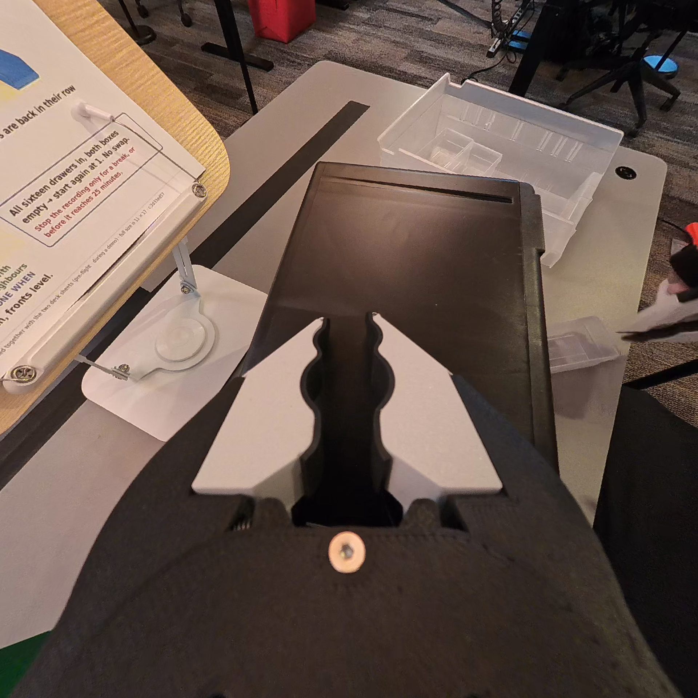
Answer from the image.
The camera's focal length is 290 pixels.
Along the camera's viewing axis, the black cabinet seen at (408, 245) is 0.19m out.
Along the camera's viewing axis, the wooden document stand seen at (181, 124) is 0.27m out.
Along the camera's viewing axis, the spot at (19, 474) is 0.33m out.
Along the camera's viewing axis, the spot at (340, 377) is 0.15m out.
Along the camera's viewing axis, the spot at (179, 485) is 0.06m out.
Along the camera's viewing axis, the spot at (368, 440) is 0.14m out.
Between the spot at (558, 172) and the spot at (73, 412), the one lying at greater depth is the spot at (558, 172).
